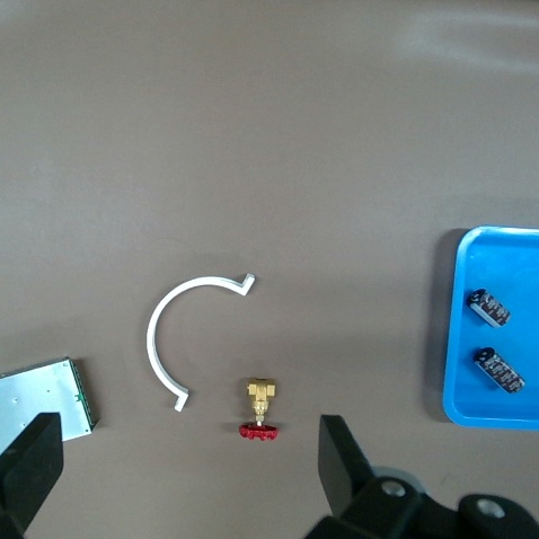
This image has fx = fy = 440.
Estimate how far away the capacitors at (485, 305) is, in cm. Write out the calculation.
Actual size ≈ 5.6 cm
Edges: (471, 292), (504, 323)
Size in pixels = √((504 − 471)² + (323 − 292)²) = 45 px
Distance = focal length × actual size / size in pixels = 440 × 5.6 / 45 = 54.8 cm
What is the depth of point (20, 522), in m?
0.127
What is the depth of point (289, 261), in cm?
57.8
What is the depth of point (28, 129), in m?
0.557
